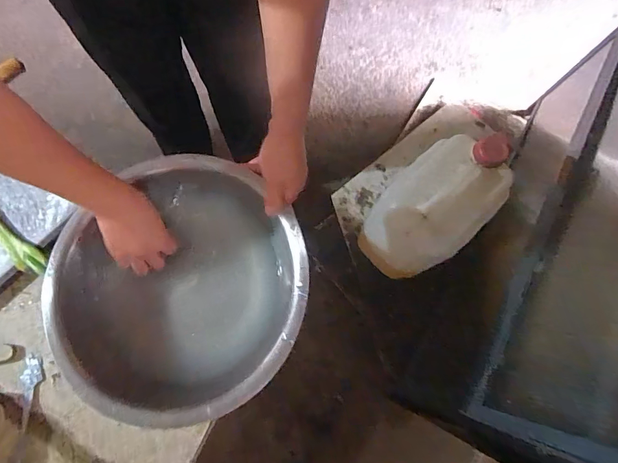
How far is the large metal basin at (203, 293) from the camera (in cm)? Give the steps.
Opposite edges: (177, 154), (177, 428)
Physical size ≈ 36.2 cm
Size in pixels = 428 - 154 = 274 px
Focal length ≈ 380 px
Distance from the camera = focal length · physical size / size in pixels = 380 · 36.2 / 274 = 50.2 cm
